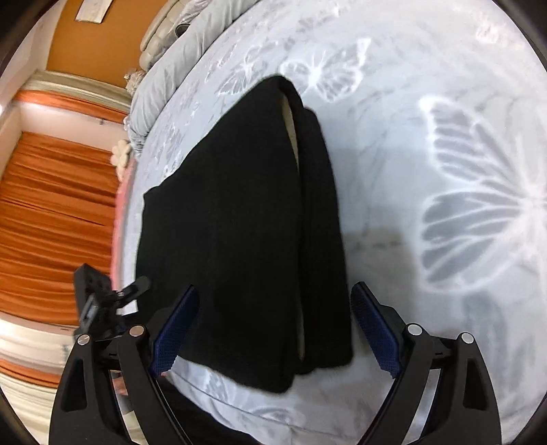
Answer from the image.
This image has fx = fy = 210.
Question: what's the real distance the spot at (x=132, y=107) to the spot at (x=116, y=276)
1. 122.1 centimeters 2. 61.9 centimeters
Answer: 1

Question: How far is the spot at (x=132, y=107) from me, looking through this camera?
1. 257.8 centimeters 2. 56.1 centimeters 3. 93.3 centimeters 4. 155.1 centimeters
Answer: 3

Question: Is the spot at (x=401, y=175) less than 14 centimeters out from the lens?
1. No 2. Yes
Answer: 2

